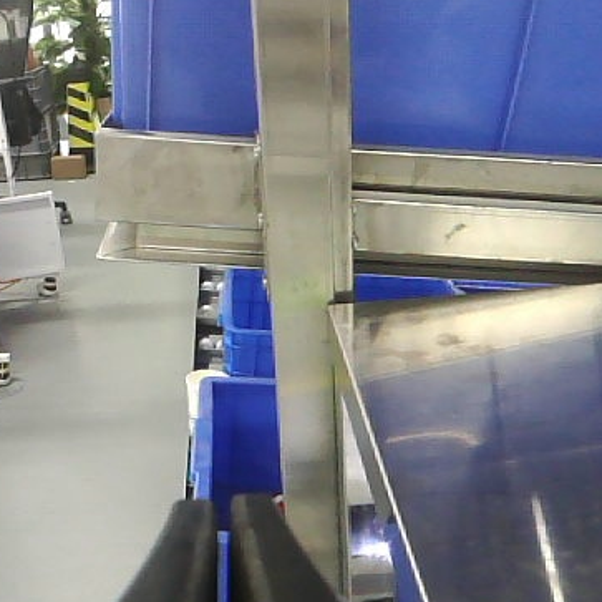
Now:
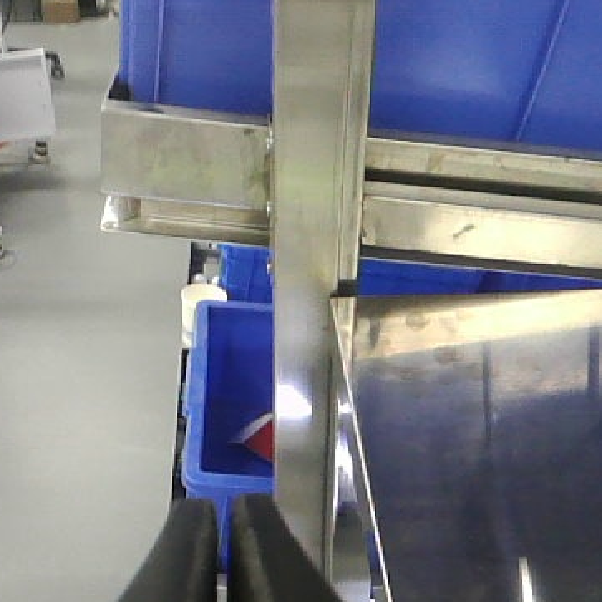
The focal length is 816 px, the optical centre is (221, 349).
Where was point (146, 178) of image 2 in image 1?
[141, 201]
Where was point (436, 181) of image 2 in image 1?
[424, 190]
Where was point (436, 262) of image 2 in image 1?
[432, 273]
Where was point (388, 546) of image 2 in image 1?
[398, 489]
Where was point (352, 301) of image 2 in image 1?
[350, 306]
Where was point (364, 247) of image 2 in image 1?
[357, 253]
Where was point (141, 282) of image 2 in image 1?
[149, 399]
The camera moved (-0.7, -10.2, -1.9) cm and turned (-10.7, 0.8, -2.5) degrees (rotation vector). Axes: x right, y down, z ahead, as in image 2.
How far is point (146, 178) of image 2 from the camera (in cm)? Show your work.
Same point in image 1: (141, 201)
Lens distortion: small
Corrected for the turn = (141, 201) rotated by (10.7, -0.8, 2.5) degrees = (135, 32)
Disparity in y = 32 - 178 = -146 px
Pixels from centre = 32 - 349 = -317 px
Depth = (focal length × move down - pixels from centre × move ahead) / disparity = (816 × (-10.2) - (-317) × (-1.9)) / (-146) = (-8323.2 - 602.3) / (-146) = -8925.5 / (-146) = 61.1 cm
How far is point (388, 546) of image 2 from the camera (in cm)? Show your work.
Same point in image 1: (398, 489)
Lens distortion: small
Corrected for the turn = (398, 489) rotated by (10.7, -0.8, 2.5) degrees = (381, 342)
Disparity in y = 342 - 546 = -204 px
Pixels from centre = 342 - 349 = -7 px
Depth = (focal length × move down - pixels from centre × move ahead) / disparity = (816 × (-10.2) - (-7) × (-1.9)) / (-204) = (-8323.2 - 13.3) / (-204) = -8336.5 / (-204) = 40.9 cm
